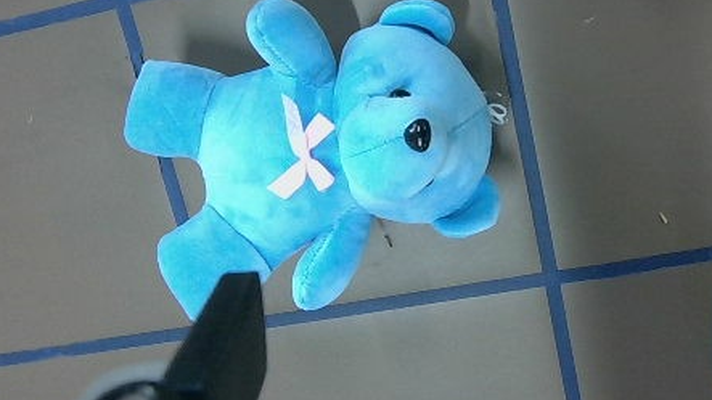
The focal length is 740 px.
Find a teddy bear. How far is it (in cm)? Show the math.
Pixel: (323, 155)
Edge pixels: (248, 15), (362, 254)
Apparent size = sqrt((362 - 248)^2 + (254 - 15)^2) = 265 px
True size ≈ 15.4 cm
Distance from the camera = focal length * true size / apparent size = 740 * 15.4 / 265 = 43.0 cm
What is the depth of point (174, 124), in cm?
43.2
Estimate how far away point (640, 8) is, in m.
0.445
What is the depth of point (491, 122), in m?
0.460
